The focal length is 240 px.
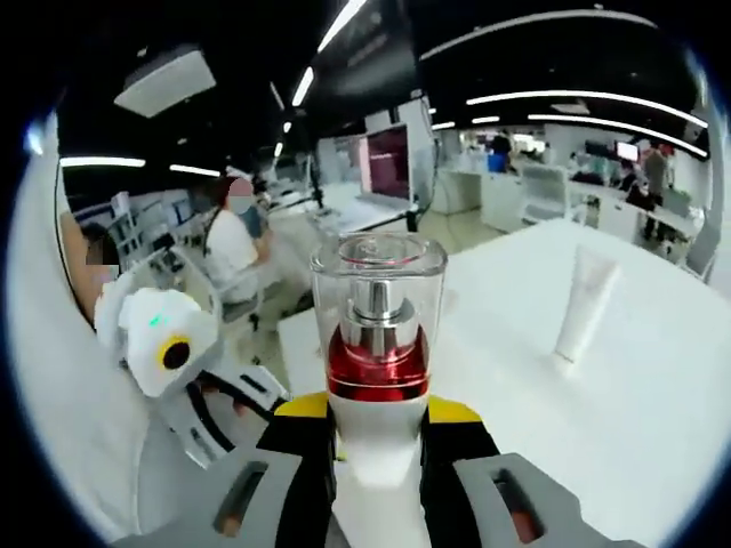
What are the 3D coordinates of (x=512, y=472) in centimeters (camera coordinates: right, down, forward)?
(3.7, 5.2, 4.5)

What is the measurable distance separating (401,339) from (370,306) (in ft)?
0.05

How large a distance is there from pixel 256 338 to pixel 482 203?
9.211ft

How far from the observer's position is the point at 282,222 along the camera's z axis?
5.080ft

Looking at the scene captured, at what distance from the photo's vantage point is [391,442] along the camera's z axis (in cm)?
8.3

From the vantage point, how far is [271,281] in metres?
1.45

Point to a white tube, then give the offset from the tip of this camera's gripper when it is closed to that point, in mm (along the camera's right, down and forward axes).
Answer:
(584,303), offset (225, -36, 80)

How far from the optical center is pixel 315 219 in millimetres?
717

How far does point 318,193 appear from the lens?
142.6 cm

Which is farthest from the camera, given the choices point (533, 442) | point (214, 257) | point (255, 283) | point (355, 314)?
point (255, 283)

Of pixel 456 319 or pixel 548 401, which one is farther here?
pixel 456 319

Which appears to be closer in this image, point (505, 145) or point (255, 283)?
point (255, 283)

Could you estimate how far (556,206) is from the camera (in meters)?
1.41

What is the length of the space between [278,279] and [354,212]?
998 millimetres

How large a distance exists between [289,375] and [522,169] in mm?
2059

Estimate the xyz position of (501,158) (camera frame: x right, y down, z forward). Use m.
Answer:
(1.423, -1.504, 2.299)

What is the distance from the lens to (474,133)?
139.41 inches

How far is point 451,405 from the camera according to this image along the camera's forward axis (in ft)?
0.30
